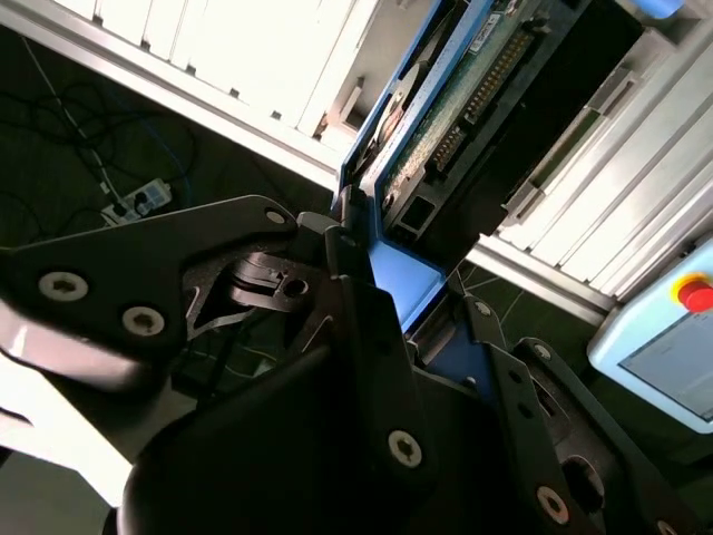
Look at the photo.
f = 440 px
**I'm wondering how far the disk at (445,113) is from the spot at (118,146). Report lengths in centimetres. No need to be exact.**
Around 136 cm.

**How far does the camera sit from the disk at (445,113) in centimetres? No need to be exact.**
Around 13 cm.

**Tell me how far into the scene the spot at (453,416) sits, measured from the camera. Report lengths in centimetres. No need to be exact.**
Around 9 cm.

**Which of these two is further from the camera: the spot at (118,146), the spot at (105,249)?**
The spot at (118,146).

